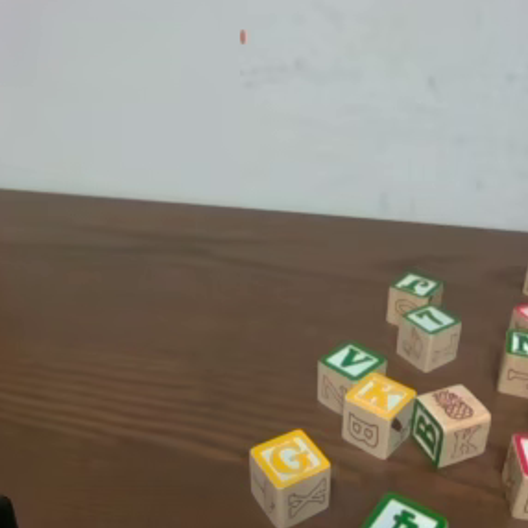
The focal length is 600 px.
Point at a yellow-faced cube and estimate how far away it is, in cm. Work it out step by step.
Location: (288, 462)
Edges: (272, 440), (310, 516)
Apparent span = √((310 - 272)² + (516 - 440)²) = 85 px
Physical span ≈ 4.1 cm
Distance = focal length · physical span / apparent span = 600 · 4.1 / 85 = 28.9 cm
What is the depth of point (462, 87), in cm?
53.6
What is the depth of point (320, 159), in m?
0.595
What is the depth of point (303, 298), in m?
0.478
